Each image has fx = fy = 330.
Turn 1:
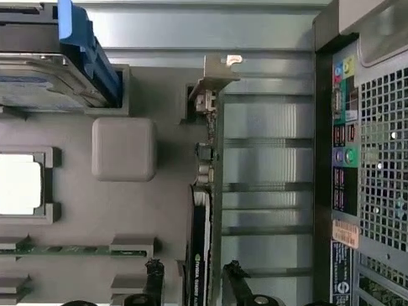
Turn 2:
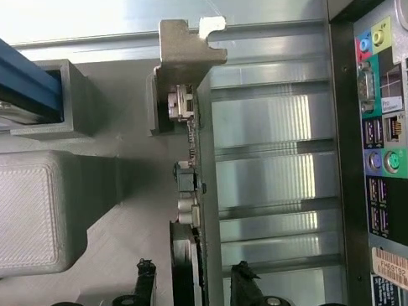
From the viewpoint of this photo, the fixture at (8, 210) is 0.069m away.
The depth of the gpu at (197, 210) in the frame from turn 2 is 0.141m.
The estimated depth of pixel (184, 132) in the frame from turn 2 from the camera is 0.214m.
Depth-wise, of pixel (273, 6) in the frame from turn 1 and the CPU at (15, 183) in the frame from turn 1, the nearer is the CPU at (15, 183) in the frame from turn 1.
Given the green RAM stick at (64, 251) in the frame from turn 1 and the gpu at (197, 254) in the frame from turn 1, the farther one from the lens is the green RAM stick.
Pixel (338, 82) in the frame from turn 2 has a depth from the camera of 0.214m.
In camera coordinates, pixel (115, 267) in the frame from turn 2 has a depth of 0.210m.
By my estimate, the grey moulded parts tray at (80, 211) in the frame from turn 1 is 0.280m from the camera.
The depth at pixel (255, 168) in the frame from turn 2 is 0.225m.
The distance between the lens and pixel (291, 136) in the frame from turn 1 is 0.305m.
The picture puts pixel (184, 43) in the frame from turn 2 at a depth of 0.094m.
